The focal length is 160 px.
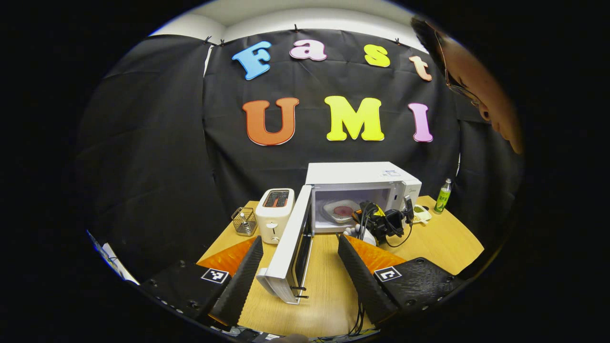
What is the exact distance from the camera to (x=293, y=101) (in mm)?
720

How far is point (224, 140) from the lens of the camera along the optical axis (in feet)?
2.44

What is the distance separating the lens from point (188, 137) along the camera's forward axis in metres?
0.61

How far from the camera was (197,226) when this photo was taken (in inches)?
26.91

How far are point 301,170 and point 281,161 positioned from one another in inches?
4.54

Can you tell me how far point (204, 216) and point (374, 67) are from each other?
1451mm

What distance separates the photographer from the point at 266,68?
65.6 cm

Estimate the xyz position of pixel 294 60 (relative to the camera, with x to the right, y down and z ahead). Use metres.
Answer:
(-0.051, -0.750, 0.646)

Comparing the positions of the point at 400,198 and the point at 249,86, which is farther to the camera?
the point at 249,86

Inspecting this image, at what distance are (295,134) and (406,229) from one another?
735 mm

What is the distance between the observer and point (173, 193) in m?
0.56

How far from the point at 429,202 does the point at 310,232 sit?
2.306 feet

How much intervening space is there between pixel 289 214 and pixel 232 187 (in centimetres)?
52.1

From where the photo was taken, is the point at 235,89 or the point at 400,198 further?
the point at 235,89

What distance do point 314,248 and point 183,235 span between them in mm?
744

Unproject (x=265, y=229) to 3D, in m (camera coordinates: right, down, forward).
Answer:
(-0.125, 0.207, 0.457)

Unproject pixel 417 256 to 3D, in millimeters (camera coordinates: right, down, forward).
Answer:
(384, 315, 332)

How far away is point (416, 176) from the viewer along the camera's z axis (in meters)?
0.79

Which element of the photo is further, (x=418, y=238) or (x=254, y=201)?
(x=254, y=201)

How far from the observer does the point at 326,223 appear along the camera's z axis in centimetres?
54.3

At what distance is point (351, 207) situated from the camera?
0.62m
